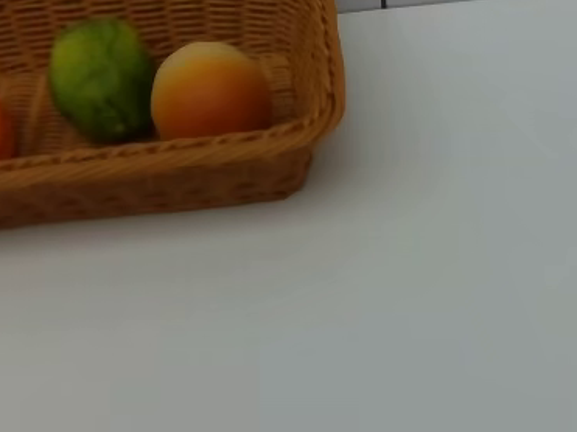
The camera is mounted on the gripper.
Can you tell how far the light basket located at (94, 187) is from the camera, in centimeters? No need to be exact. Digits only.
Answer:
53
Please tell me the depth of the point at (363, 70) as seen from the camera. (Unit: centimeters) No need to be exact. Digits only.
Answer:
64
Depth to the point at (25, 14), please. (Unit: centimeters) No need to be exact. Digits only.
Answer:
66
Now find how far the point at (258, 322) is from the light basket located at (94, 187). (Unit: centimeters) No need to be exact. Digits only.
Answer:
12
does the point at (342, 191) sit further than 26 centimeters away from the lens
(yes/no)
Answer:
yes
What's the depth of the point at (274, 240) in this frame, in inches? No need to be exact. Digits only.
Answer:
21
